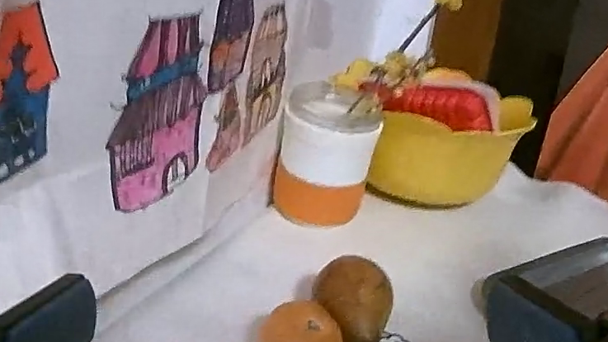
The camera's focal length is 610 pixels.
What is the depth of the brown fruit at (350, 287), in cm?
38.5
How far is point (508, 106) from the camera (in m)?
0.641
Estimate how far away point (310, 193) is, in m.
0.510
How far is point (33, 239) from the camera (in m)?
0.269
